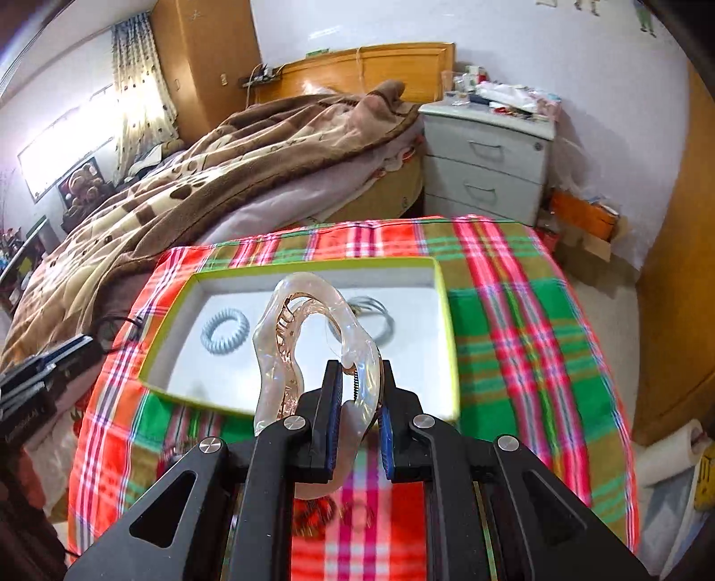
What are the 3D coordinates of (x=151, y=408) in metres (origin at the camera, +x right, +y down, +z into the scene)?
(-0.207, 0.110, 0.206)

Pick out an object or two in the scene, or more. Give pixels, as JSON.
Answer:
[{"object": "paper roll", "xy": [670, 451]}, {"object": "pale blue spiral hair tie", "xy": [212, 342]}]

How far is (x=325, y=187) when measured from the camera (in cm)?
58.6

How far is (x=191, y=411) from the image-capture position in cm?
20.5

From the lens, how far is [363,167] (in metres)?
0.641

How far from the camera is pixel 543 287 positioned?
246 millimetres

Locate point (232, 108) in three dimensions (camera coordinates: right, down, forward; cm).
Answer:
(-86.3, -134.2, 143.5)

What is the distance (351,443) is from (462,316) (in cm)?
18.8

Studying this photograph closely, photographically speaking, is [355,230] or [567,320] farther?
[355,230]

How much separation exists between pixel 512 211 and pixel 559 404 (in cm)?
70.7

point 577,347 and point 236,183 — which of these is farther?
point 236,183

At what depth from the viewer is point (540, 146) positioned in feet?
1.694

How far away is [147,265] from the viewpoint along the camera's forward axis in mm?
413

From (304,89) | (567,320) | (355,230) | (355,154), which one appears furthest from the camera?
(304,89)

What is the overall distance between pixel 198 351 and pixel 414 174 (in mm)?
811

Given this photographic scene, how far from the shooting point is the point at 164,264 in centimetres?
36.3

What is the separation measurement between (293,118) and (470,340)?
3.481ft

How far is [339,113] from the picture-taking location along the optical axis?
2.793 ft
